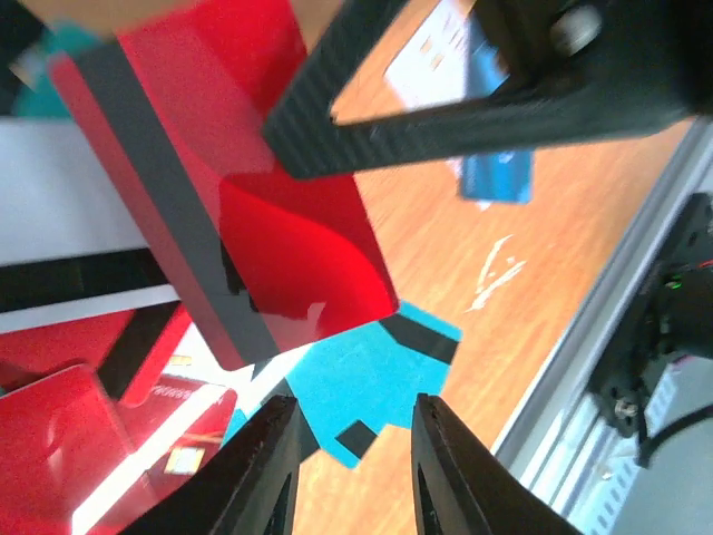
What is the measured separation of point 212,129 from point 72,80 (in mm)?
30

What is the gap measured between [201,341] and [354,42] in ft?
0.343

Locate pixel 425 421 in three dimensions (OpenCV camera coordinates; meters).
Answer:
(0.013, 0.029, 0.081)

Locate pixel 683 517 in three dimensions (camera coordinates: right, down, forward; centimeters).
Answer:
(30.0, 23.0, 39.4)

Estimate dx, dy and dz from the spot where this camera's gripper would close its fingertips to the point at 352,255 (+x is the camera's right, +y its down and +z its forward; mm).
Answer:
(-1, -36, 14)

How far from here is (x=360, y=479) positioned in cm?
19.2

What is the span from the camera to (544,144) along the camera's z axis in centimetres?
8.4

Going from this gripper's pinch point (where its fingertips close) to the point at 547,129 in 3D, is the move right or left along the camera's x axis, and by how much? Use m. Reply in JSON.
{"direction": "right", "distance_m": 0.036}

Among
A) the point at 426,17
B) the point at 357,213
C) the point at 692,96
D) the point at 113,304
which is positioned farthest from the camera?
the point at 426,17

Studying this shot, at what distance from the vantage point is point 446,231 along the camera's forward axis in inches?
8.06

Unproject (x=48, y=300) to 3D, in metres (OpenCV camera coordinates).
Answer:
(-0.083, 0.010, 0.118)

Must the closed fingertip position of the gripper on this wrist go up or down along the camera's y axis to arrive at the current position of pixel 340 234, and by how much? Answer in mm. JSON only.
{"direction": "up", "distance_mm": 41}

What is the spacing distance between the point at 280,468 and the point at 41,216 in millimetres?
93

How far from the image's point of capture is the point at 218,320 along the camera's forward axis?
114 millimetres

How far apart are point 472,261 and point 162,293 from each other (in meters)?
0.145

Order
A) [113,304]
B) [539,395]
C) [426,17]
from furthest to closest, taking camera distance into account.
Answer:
[539,395]
[426,17]
[113,304]

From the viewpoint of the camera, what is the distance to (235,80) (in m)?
0.092

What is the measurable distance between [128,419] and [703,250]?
0.408 metres

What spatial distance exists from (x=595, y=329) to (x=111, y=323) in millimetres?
292

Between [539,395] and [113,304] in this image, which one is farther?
[539,395]

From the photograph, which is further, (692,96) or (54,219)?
(54,219)

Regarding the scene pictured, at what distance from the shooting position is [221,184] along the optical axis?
0.101 meters

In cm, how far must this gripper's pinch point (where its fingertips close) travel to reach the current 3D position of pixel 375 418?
10.4

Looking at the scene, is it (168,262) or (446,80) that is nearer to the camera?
(168,262)

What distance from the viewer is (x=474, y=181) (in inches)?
8.28

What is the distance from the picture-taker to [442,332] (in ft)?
0.692

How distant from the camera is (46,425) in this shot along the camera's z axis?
0.396 feet
